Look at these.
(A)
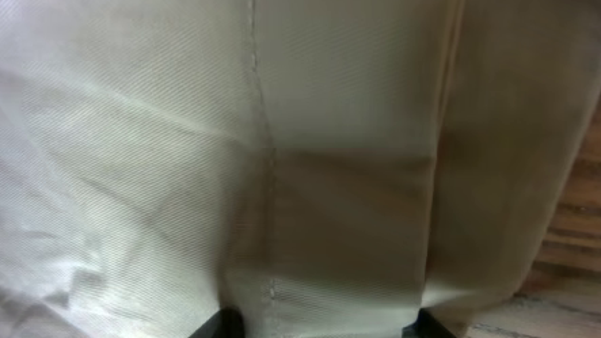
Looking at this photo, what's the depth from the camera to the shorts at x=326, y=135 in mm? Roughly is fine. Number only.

75

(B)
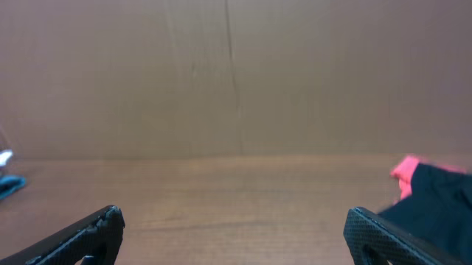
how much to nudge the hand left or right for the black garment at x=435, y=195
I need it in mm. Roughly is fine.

330 to the right

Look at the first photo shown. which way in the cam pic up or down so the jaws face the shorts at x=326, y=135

up

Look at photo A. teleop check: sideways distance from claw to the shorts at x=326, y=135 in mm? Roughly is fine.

1 to the right

